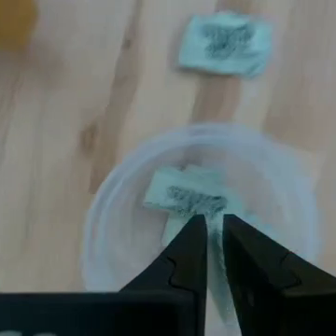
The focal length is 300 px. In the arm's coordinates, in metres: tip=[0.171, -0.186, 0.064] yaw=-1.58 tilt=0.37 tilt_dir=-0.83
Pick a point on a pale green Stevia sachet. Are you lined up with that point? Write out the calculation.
Pale green Stevia sachet: pixel (184, 195)
Spot straight below the gripper: (170, 193)
Offset right in the image ≈ 0.008 m
Offset up in the image ≈ -0.001 m
Image right, in the arm's axes = (cos(yaw), sin(yaw)) = (cos(-1.58), sin(-1.58)) = (-0.009, -1.000)
Image up, in the arm's axes = (-sin(yaw), cos(yaw)) = (1.000, -0.009)
Move = offset right · image right + offset up · image up = 0.008 · (-0.009, -1.000) + (-0.001) · (1.000, -0.009) = (-0.001, -0.008) m
Target = tip + move = (0.171, -0.186) + (-0.001, -0.008) = (0.170, -0.194) m
Length of the move = √((-0.001)² + (-0.008)²) = 0.008 m
Lined up (within 0.02 m)? 0.008 < 0.02, so yes
